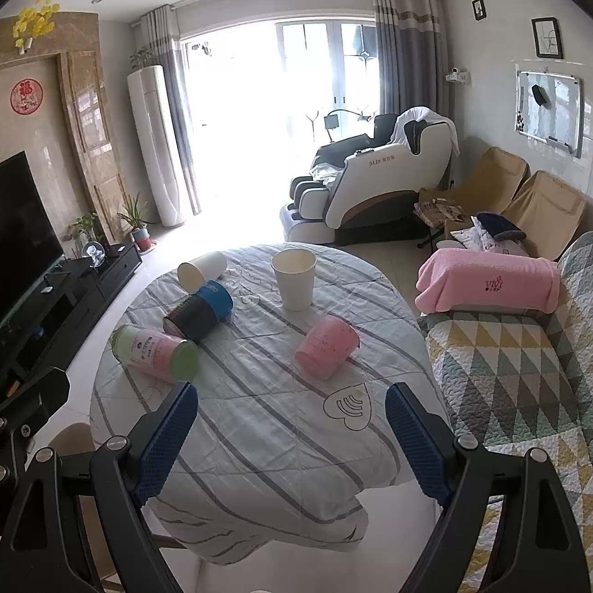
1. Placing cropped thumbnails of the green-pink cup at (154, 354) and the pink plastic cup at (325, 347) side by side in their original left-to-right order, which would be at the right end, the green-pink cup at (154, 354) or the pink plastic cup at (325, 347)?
The pink plastic cup.
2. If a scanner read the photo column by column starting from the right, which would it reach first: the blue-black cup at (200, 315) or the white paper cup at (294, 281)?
The white paper cup.
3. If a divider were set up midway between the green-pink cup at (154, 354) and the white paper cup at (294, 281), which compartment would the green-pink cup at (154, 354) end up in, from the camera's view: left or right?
Left.
